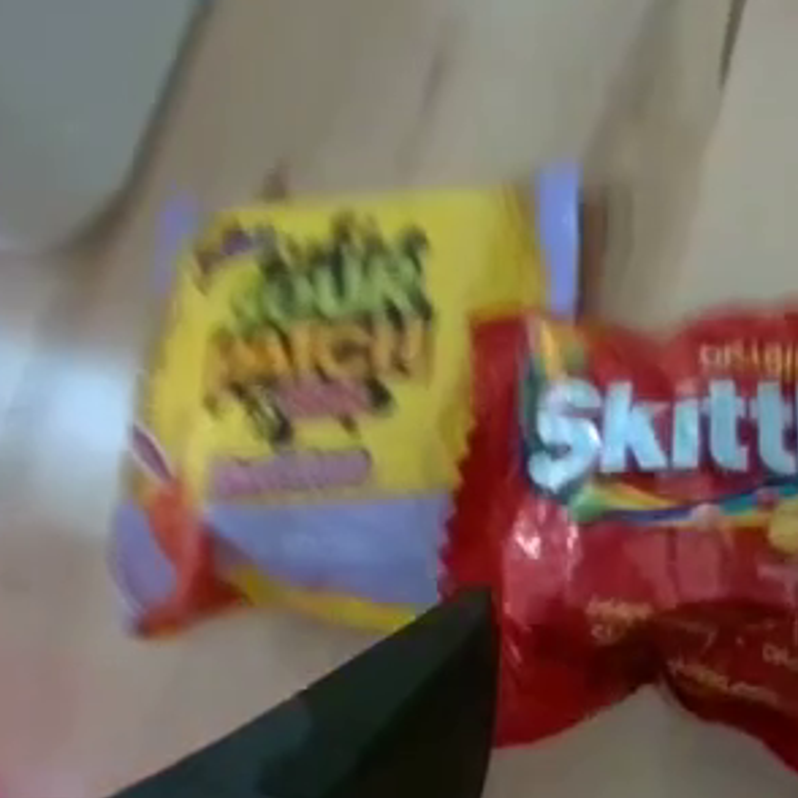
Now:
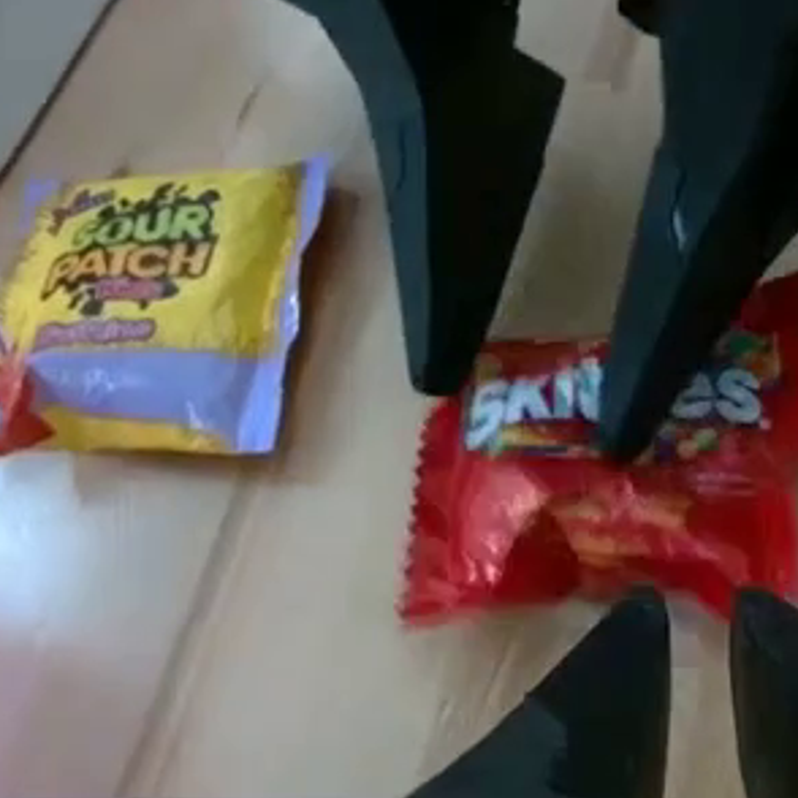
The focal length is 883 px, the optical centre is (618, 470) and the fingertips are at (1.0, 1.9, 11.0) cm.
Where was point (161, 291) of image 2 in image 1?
[369, 401]
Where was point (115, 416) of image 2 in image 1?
[333, 592]
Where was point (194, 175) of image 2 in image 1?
[381, 197]
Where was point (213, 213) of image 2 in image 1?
[420, 266]
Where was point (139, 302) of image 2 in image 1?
[343, 420]
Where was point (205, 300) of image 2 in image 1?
[432, 410]
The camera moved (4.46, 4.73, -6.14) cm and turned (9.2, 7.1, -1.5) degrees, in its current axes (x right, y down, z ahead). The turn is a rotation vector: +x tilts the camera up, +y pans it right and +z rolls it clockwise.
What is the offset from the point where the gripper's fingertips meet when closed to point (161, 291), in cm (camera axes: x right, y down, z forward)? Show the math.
In image 1: (369, 401)
Lens distortion: small
Corrected for the turn = (369, 401) rotated by (-9.2, -7.1, 1.5) degrees = (246, 535)
Parallax in y = 535 - 291 = 244 px
Pixels from centre = 535 - 470 = 65 px
Depth = (focal length * move down - pixels from centre * move ahead) / parallax = (883 * 4.73 - 65 * (-6.14)) / 244 = (4176.59 - (-399.1)) / 244 = 4575.69 / 244 = 18.8 cm
Right of the camera = (x - centre x) * depth / focal length = (161 - 618) * 18.8 / 883 = -9.7 cm
Down from the camera = (y - centre y) * depth / focal length = (291 - 470) * 18.8 / 883 = -3.8 cm
Offset = (right, down, depth) - fingertips = (-9.7, -3.8, 18.8) - (1.0, 1.9, 11.0) = (-10.7, -5.7, 7.8) cm
Between the fingers? no
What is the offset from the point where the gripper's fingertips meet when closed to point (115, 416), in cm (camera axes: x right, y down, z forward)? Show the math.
In image 1: (333, 592)
Lens distortion: small
Corrected for the turn = (333, 592) rotated by (-9.2, -7.1, 1.5) degrees = (188, 742)
Parallax in y = 742 - 416 = 326 px
Pixels from centre = 742 - 470 = 272 px
Depth = (focal length * move down - pixels from centre * move ahead) / parallax = (883 * 4.73 - 272 * (-6.14)) / 326 = (4176.59 - (-1670.08)) / 326 = 5846.67 / 326 = 17.9 cm
Right of the camera = (x - centre x) * depth / focal length = (115 - 618) * 17.9 / 883 = -10.2 cm
Down from the camera = (y - centre y) * depth / focal length = (416 - 470) * 17.9 / 883 = -1.1 cm
Offset = (right, down, depth) - fingertips = (-10.2, -1.1, 17.9) - (1.0, 1.9, 11.0) = (-11.2, -3.0, 6.9) cm
Between the fingers? no
